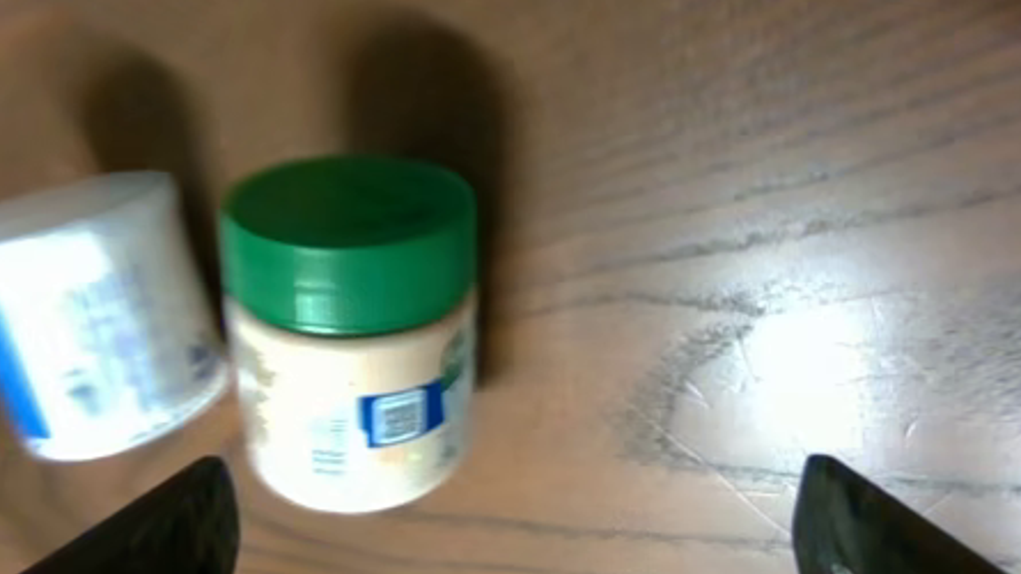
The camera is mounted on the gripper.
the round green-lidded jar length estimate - 4 in.
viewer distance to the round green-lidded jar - 7 in.
